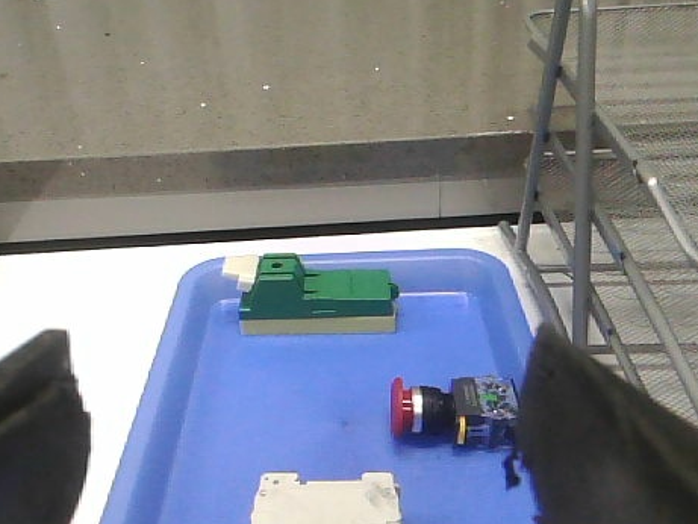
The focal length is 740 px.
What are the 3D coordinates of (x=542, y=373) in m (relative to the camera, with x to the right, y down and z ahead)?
(0.027, 0.015, 0.107)

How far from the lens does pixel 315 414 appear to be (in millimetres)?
499

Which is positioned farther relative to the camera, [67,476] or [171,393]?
[171,393]

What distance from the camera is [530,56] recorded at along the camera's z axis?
80.9 cm

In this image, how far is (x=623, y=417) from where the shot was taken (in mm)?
88

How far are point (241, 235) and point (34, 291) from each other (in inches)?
7.42

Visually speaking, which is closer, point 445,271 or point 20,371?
point 20,371

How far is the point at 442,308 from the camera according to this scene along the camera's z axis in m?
0.589

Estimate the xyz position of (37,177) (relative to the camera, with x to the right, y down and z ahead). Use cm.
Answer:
(-27.8, -7.5, 64.7)

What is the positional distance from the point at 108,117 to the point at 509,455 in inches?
19.27

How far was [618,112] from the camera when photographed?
513mm

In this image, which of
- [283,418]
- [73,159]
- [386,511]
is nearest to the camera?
[386,511]

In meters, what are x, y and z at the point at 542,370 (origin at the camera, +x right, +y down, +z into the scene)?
(0.027, 0.015, 0.107)

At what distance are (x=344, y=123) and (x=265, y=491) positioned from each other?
0.373 m

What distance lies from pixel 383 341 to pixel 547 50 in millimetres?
235

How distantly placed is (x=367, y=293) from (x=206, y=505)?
0.194 meters

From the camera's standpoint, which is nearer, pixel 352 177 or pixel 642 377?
pixel 642 377

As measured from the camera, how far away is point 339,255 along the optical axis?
61.0 cm

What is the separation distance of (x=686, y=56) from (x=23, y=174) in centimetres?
56.4

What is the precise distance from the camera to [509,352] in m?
0.520

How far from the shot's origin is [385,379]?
52.6cm

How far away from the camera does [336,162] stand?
0.653 meters

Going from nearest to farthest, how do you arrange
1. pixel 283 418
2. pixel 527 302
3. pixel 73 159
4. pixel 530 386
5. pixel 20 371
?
pixel 20 371 < pixel 530 386 < pixel 283 418 < pixel 527 302 < pixel 73 159
